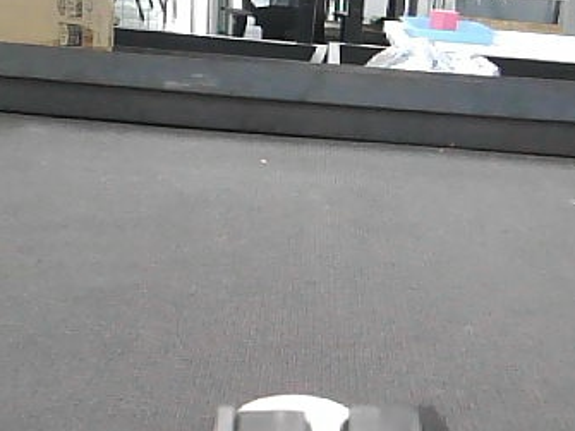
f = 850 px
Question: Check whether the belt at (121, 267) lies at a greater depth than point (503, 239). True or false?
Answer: false

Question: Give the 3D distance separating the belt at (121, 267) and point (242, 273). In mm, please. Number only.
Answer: 84

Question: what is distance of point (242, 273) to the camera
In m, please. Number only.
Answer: 0.60

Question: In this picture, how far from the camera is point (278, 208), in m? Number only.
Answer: 0.74

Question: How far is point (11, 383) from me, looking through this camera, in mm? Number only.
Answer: 441

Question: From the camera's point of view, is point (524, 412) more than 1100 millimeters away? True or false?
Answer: false

